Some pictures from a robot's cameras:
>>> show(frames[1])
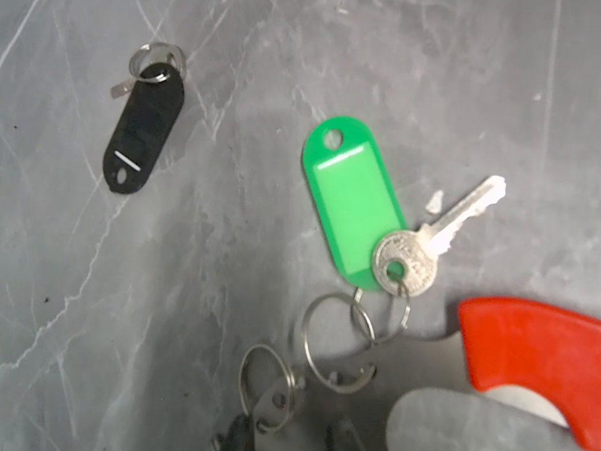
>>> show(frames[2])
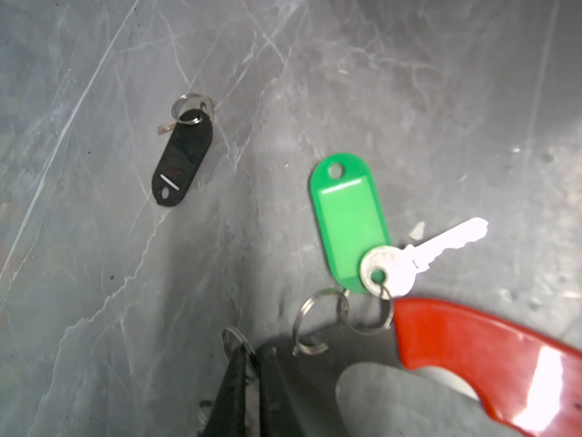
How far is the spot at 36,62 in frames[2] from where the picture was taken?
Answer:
164 millimeters
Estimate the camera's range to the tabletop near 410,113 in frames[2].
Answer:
93 millimeters
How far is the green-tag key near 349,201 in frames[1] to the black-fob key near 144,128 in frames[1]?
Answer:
82 millimeters
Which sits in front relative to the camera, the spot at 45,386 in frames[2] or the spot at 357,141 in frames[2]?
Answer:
The spot at 357,141 in frames[2]
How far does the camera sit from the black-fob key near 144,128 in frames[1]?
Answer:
141 millimeters
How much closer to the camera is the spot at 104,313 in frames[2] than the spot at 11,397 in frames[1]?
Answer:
33 millimeters
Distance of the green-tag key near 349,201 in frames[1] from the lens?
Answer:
111 millimeters
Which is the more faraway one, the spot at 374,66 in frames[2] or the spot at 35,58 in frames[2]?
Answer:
The spot at 35,58 in frames[2]
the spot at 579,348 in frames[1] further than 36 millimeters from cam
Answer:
Yes
